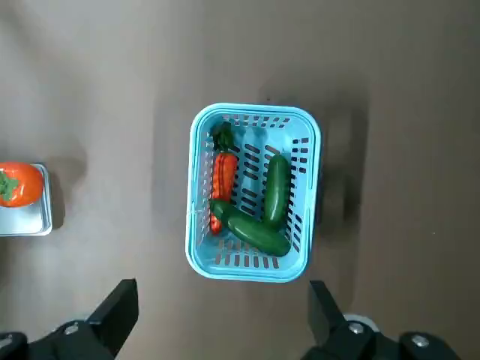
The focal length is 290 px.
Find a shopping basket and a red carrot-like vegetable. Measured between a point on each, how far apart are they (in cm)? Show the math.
Shopping basket: at (303, 210), depth: about 47.7 cm
Red carrot-like vegetable: at (223, 183), depth: about 56.1 cm
Gap across the image: about 14.2 cm
Depth gap = 56.1 - 47.7 = 8.4 cm
Total distance = sqrt(gap across the image^2 + depth gap^2) = sqrt(14.2^2 + 8.4^2) = 16.5 cm
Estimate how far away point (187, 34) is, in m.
0.571
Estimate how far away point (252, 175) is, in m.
0.598
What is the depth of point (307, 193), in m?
0.460
